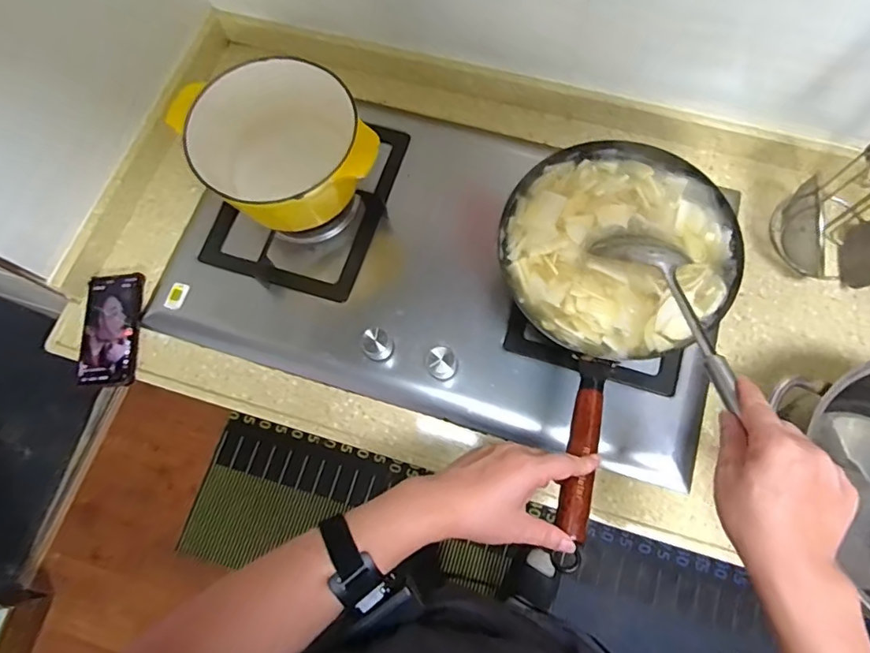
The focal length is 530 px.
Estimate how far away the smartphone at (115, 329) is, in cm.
72.8
